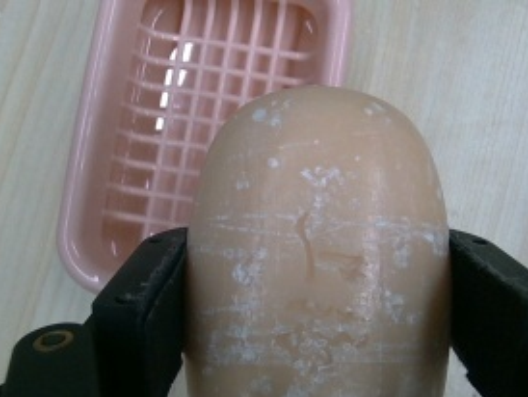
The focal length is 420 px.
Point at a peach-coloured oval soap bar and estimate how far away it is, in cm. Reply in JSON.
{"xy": [316, 351], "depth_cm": 7.2}
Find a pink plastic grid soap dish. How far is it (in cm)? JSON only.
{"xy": [189, 56], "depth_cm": 15.6}
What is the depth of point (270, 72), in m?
0.157
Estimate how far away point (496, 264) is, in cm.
7.8
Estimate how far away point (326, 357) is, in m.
0.072
